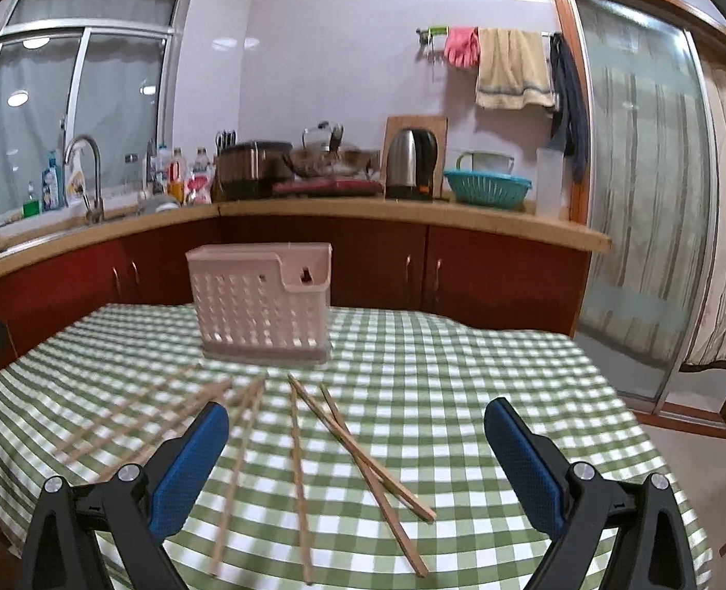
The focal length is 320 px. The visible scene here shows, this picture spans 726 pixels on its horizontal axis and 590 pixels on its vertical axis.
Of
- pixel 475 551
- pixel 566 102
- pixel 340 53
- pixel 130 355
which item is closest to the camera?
pixel 475 551

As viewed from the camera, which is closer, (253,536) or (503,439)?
(503,439)

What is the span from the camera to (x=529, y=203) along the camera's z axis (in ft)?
3.214

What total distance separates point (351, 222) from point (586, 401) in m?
0.642

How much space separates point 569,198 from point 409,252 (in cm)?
72.3

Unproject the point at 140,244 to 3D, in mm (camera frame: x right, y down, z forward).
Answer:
(-647, -159, 753)

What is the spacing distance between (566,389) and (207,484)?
0.427 metres

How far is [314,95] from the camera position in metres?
1.322

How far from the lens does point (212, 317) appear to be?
1.275ft

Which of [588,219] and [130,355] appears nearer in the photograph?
[130,355]

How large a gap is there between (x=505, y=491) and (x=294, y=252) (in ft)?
1.205

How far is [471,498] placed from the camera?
206 millimetres

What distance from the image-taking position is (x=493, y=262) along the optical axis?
64.7 centimetres

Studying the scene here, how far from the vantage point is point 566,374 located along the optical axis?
380 millimetres

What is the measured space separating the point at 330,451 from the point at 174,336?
14.15 inches

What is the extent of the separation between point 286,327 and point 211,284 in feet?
0.368

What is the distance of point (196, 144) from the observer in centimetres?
138.4

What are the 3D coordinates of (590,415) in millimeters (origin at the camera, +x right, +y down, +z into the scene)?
(279, 140, 292)

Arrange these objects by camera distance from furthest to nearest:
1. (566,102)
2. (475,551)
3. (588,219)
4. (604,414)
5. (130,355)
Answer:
(588,219) → (566,102) → (130,355) → (604,414) → (475,551)

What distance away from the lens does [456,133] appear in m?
1.094

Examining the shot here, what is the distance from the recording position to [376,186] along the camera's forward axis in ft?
3.619

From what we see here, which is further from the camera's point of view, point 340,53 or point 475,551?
point 340,53

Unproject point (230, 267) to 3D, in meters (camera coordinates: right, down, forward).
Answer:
(-0.160, -0.035, 0.359)
